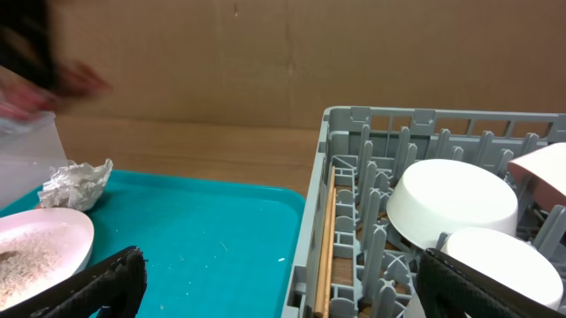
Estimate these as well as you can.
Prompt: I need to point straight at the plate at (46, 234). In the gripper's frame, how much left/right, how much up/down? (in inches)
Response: Left: 11.1 in / down: 6.1 in

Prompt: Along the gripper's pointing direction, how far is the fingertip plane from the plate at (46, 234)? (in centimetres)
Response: 19.9 cm

